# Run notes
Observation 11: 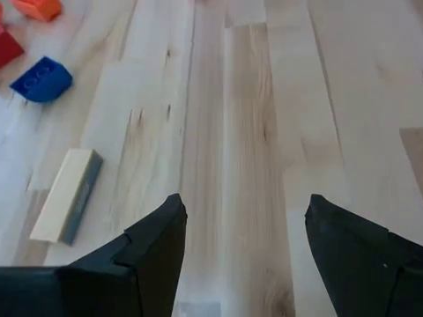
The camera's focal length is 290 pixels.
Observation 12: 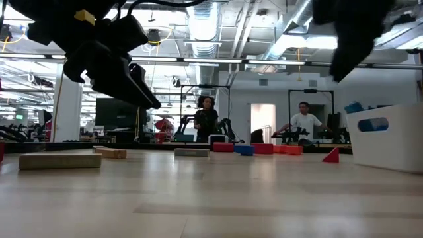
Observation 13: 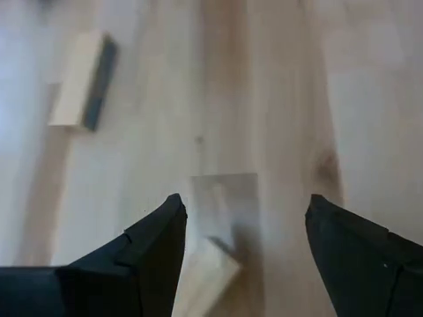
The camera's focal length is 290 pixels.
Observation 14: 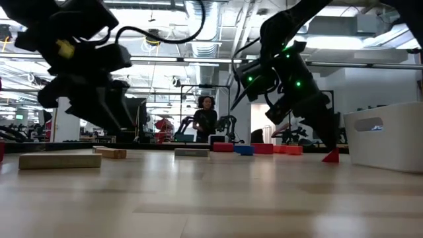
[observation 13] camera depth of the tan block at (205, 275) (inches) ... 5.3
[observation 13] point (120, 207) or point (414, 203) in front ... point (414, 203)
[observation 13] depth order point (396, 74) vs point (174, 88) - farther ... point (174, 88)
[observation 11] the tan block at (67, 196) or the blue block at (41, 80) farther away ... blue block
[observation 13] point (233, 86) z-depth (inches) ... 7.2
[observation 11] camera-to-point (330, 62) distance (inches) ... 9.8
